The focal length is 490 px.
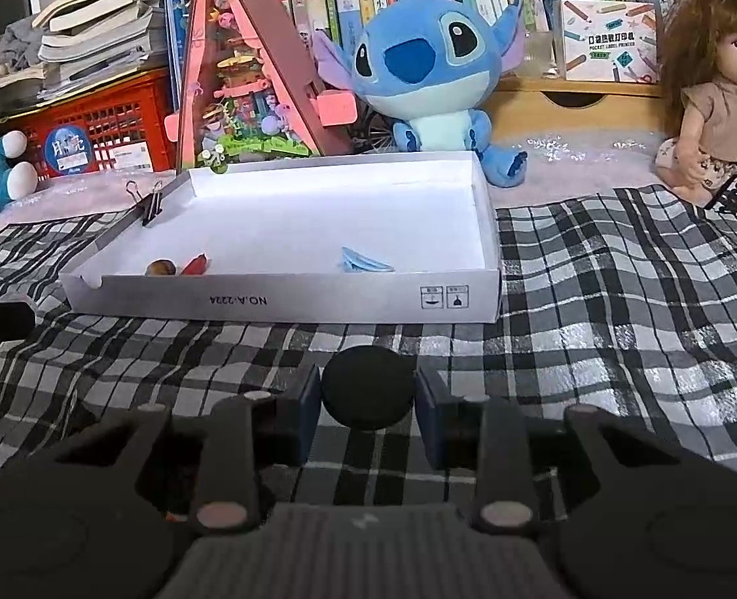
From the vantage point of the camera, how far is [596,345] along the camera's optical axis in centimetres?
23.8

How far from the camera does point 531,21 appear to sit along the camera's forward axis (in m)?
0.496

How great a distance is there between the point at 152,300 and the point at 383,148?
0.345 metres

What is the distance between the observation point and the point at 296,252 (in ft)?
1.184

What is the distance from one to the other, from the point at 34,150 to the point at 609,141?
2.633 feet

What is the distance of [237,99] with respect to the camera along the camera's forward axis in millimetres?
460

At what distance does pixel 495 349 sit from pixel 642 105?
0.406 metres

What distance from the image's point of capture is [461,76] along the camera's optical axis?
0.396 meters

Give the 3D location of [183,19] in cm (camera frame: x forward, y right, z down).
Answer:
(49.6, -22.9, -33.9)

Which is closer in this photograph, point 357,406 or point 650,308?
point 357,406

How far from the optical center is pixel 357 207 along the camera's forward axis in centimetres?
41.8

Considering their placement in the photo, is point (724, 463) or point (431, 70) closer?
point (724, 463)

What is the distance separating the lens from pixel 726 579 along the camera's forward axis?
3.8 cm

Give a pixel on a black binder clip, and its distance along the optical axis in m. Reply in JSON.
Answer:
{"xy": [151, 207], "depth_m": 0.412}

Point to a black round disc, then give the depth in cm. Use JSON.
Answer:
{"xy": [367, 387], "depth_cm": 15.0}

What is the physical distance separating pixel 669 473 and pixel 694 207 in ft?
1.235

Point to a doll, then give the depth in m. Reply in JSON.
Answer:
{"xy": [732, 89], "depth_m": 0.349}

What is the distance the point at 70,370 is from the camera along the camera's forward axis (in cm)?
25.8

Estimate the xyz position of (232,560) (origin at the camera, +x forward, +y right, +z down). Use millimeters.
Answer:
(50, -16, 31)

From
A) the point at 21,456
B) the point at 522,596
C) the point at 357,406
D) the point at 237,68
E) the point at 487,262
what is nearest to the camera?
the point at 522,596
